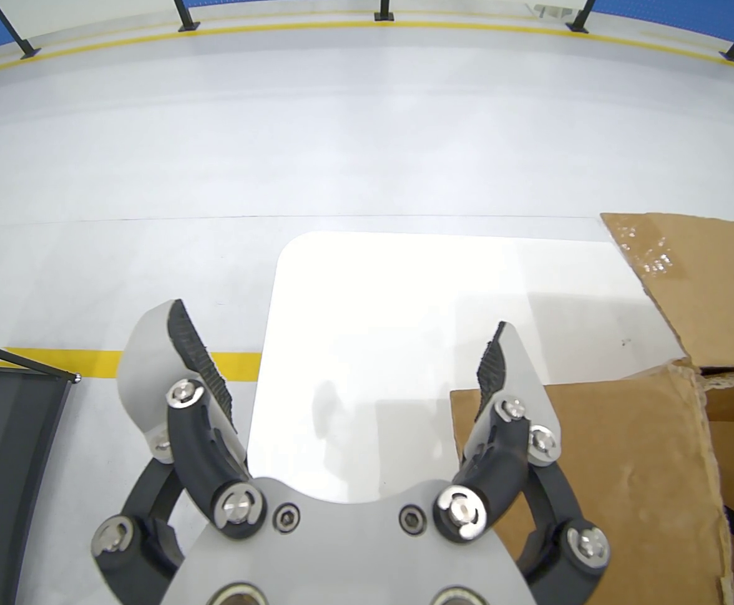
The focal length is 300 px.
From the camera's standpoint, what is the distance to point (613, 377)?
31.0cm

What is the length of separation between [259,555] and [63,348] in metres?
1.398

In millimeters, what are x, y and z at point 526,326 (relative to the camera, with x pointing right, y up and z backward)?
(172, -26, -331)

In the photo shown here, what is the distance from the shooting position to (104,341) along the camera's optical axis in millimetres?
967

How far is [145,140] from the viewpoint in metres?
1.442

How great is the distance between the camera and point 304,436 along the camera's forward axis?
267 mm

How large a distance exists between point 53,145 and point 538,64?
288.0cm

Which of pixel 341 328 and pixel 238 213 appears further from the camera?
pixel 238 213

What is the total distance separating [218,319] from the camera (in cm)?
102.3

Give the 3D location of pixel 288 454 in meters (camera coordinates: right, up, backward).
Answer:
(-0.070, -0.137, -0.259)

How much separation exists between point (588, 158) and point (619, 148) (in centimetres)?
22.7

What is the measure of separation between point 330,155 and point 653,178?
1.578 meters

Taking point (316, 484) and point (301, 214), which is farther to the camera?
point (301, 214)

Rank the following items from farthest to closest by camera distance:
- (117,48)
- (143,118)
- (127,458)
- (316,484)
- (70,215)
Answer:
1. (117,48)
2. (143,118)
3. (70,215)
4. (127,458)
5. (316,484)

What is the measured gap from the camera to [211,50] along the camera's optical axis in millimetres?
1844

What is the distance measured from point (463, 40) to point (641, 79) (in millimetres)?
1181

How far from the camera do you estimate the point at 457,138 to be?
1509mm

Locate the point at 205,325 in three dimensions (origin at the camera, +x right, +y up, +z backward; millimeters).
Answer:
(-567, -82, -1010)

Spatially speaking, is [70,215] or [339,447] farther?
[70,215]

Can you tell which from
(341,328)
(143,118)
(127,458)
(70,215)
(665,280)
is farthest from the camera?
(143,118)

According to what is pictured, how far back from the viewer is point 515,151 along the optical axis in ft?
4.862

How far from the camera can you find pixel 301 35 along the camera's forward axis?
6.384 feet

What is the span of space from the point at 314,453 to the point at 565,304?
1.026ft
